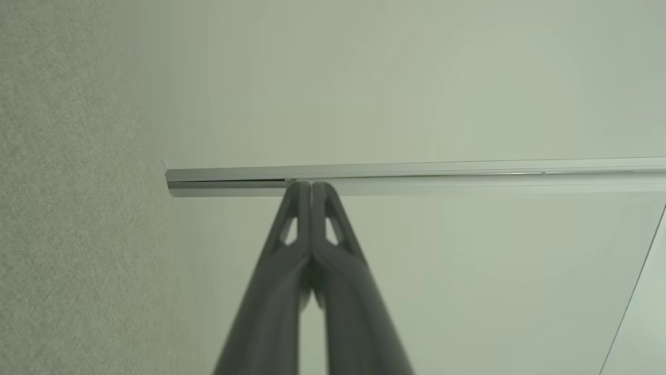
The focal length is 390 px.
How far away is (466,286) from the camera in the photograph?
88.7 cm

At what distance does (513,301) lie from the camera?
0.918 meters

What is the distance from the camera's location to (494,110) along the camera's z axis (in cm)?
71.5

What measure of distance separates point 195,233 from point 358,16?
0.520 metres

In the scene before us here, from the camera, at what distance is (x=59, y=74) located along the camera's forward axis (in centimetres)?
22.6

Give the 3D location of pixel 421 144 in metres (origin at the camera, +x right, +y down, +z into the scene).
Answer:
(0.165, -0.082, 0.735)

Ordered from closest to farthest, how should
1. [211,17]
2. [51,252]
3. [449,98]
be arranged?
[51,252], [211,17], [449,98]

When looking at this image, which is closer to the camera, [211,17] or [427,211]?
[211,17]

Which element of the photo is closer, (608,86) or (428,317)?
(608,86)

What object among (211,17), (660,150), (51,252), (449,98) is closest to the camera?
(51,252)

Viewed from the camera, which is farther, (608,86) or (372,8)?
(608,86)

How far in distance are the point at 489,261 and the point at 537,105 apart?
34.2 cm

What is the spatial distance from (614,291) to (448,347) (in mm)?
405

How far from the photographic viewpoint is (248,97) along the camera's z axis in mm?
670

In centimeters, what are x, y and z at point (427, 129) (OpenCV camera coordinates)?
(17.2, -10.7, 72.2)

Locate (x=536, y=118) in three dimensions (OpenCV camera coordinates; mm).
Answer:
(377, -129, 729)

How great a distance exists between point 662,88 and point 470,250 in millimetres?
469

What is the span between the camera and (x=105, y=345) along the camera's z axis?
0.268 meters

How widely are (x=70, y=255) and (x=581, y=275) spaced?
995 mm

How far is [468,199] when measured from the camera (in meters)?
0.787

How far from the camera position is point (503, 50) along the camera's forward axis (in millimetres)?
666

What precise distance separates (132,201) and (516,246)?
0.778m

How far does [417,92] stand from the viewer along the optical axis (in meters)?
0.688
